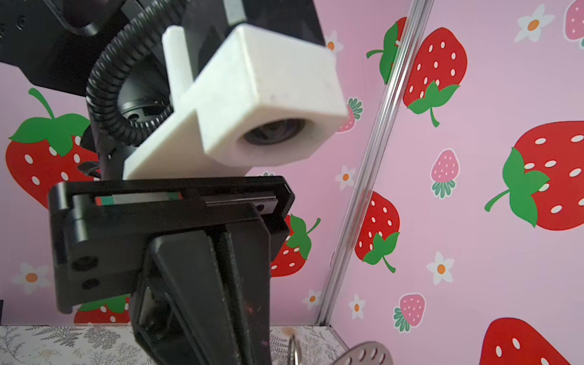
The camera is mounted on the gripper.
closer to camera (the point at (172, 175) vs the point at (578, 68)):
the point at (172, 175)
lens-to-point at (208, 39) distance:
8.1 cm
the point at (41, 163) z-depth:
60.6 cm
nearer item, the point at (253, 48) vs the point at (445, 115):
the point at (253, 48)
the point at (296, 237) distance to camera:
84.9 cm
